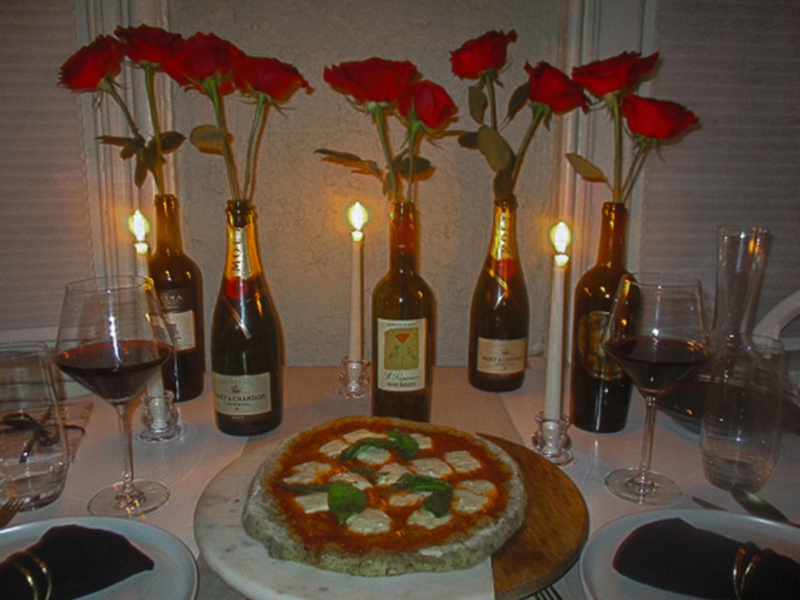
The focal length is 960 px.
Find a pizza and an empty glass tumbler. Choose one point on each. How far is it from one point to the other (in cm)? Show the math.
Pizza: pixel (385, 499), depth ≈ 90.8 cm
Empty glass tumbler: pixel (743, 413), depth ≈ 102.0 cm
Difference in the image plane ≈ 38.5 cm
Depth difference = 102.0 − 90.8 = 11.2 cm
Total distance = √(difference in the image plane² + depth difference²) = √(38.5² + 11.2²) = 40.1 cm
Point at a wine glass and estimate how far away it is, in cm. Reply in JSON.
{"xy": [115, 367], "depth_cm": 93.9}
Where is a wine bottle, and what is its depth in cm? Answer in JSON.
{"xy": [245, 336], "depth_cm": 116.0}
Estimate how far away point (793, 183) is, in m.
1.575
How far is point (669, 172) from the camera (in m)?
1.532
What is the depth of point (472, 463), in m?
0.975
